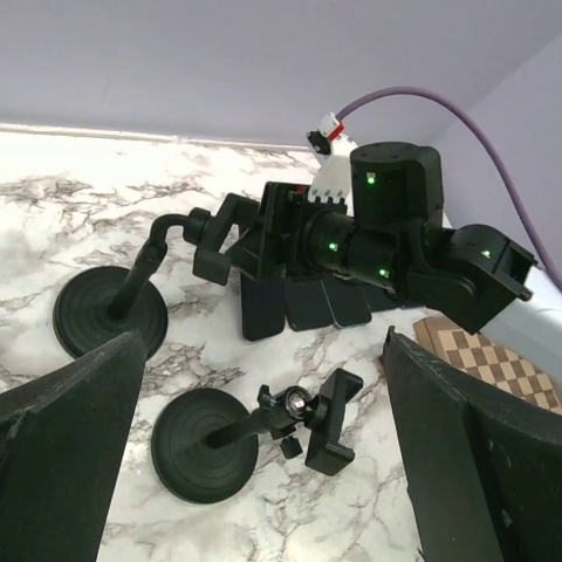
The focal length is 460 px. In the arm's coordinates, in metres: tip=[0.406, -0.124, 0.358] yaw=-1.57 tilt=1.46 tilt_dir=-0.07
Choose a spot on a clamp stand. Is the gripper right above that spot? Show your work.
Clamp stand: pixel (205, 441)
Going straight down, the gripper lands at: (80, 487)
Error right in the image ≈ 0.103 m
Error up in the image ≈ 0.048 m
Image right, in the arm's axes = (cos(yaw), sin(yaw)) = (cos(-1.57), sin(-1.57)) = (0.001, -1.000)
Image up, in the arm's axes = (-sin(yaw), cos(yaw)) = (1.000, 0.001)
Move = error right × image right + error up × image up = 0.103 × (0.001, -1.000) + 0.048 × (1.000, 0.001) = (0.048, -0.103) m
New position = tip + move = (0.406, -0.124) + (0.048, -0.103) = (0.454, -0.227) m
Length of the move = √(0.048² + (-0.103)²) = 0.114 m
Lined up (within 0.02 m)? 0.114 ≥ 0.02, so no
